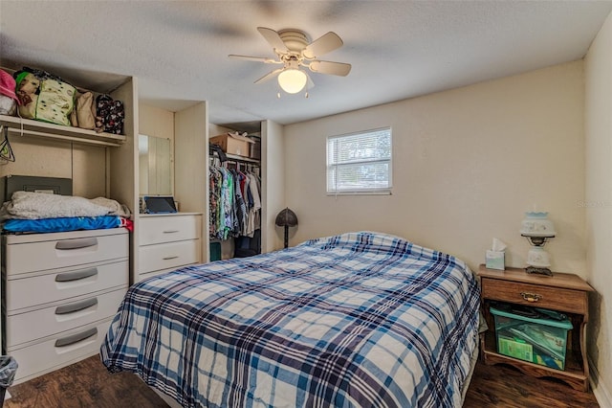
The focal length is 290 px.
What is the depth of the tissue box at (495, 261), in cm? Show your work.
Edges: (494, 250), (494, 269)
Real size ≈ 15.4 cm
Size in the image = 269 − 250 = 19 px
Distance from the camera = focal length × real size / size in the image = 290 × 15.4 / 19 = 235.1 cm
